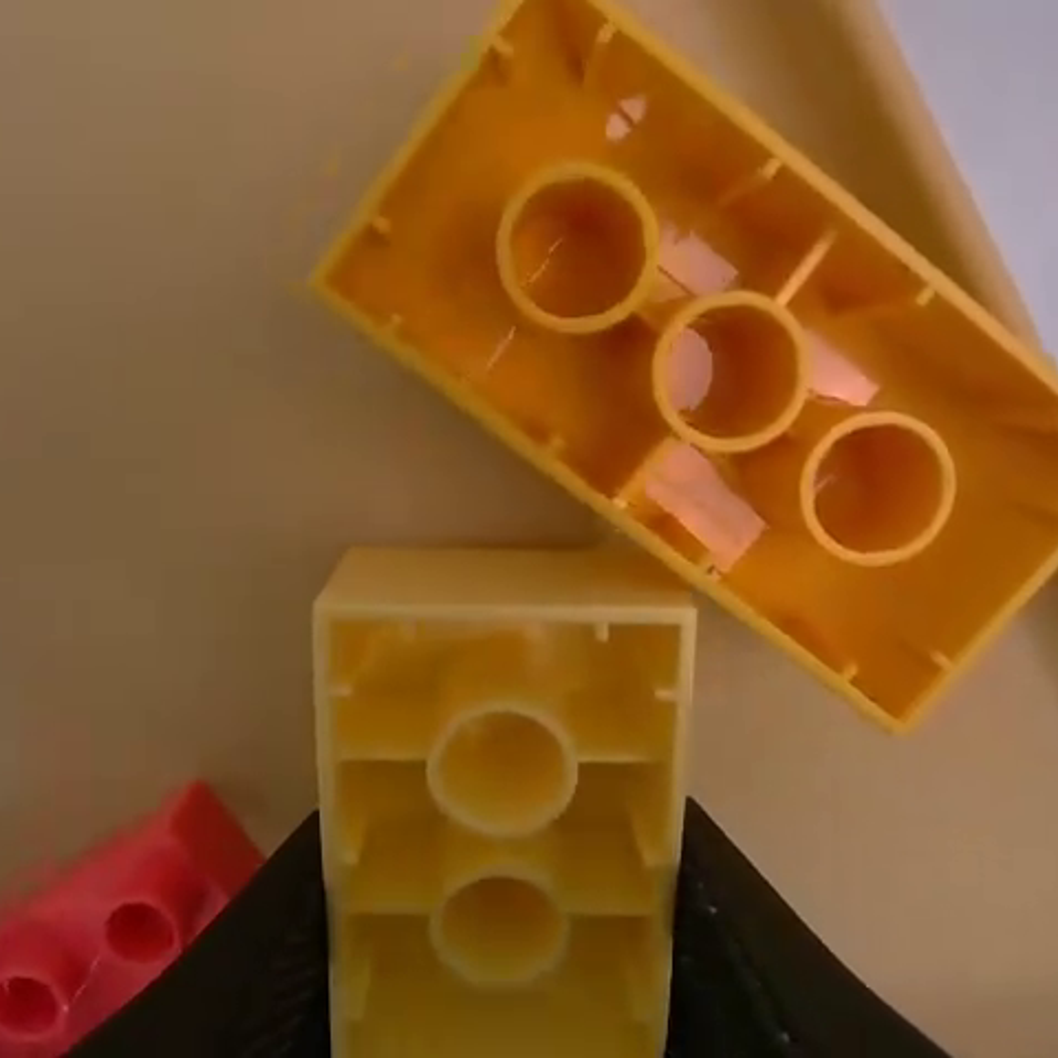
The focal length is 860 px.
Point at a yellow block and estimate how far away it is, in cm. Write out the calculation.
Position in the image: (508, 583)
Edges: (320, 802), (682, 802)
Span in the image = 682 - 320 = 362 px
Physical span ≈ 3.1 cm
Distance from the camera = focal length · physical span / span in the image = 860 · 3.1 / 362 = 7.4 cm
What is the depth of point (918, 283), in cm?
6.7
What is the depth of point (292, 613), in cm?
9.9
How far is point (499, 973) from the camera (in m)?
0.075
